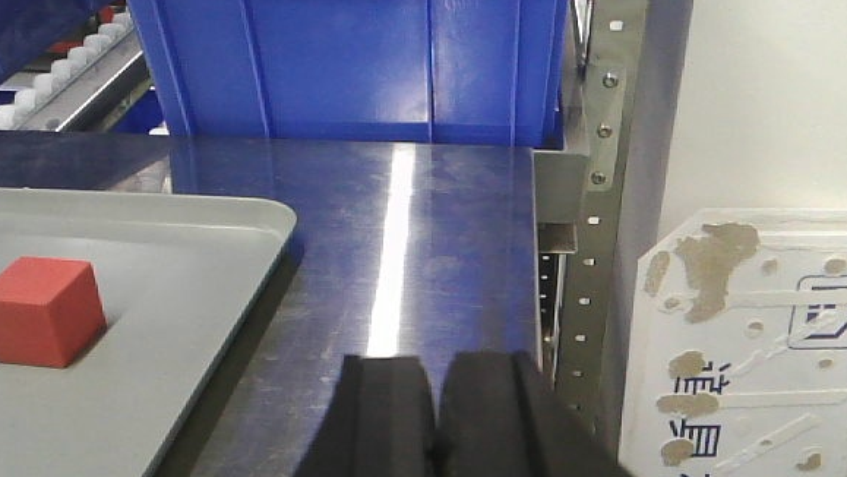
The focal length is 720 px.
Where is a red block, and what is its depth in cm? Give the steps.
Location: (41, 315)
Edges: (25, 256), (52, 366)
Apparent span = sqrt((52 - 25)^2 + (366 - 256)^2) = 113 px
True span ≈ 5.3 cm
Depth = focal length * true span / apparent span = 720 * 5.3 / 113 = 33.8 cm
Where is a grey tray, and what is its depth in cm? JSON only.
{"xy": [66, 444], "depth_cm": 29.1}
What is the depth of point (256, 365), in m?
0.33
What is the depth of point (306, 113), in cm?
57.7
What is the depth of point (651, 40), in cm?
80.2
